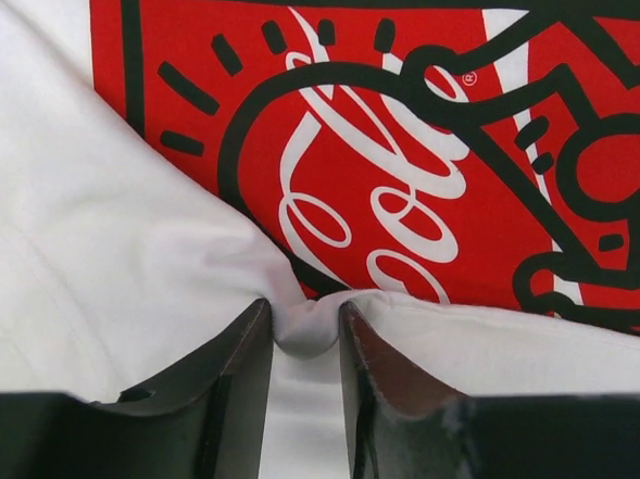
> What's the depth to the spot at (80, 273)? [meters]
About 0.172 meters.
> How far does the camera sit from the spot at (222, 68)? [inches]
The depth is 6.0 inches.
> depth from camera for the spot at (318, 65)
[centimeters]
Its depth is about 15.0 centimeters.
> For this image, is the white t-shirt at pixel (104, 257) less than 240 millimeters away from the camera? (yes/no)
yes
